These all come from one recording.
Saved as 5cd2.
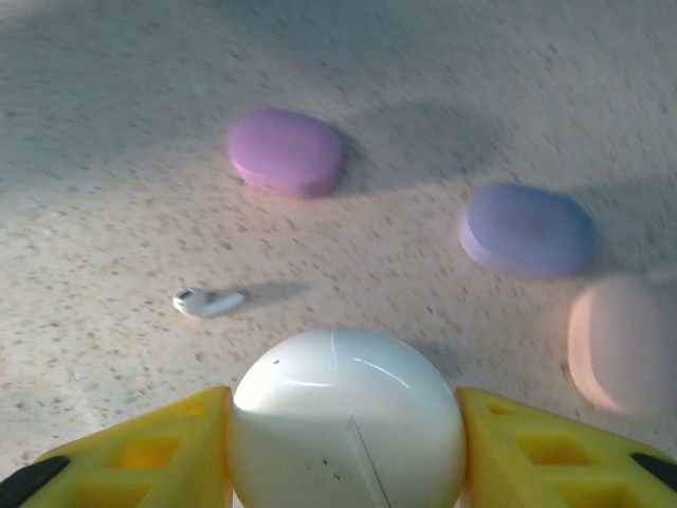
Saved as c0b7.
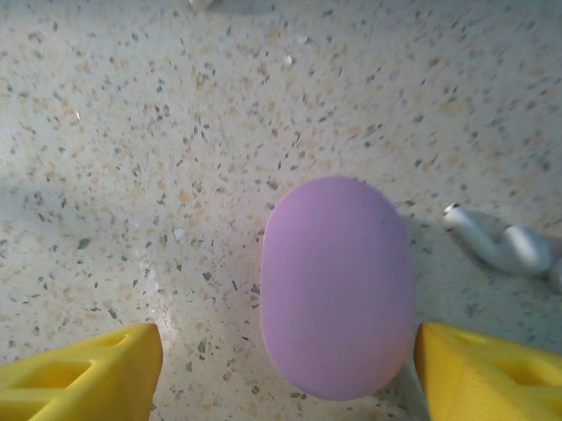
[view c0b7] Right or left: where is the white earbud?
right
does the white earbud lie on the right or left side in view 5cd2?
left
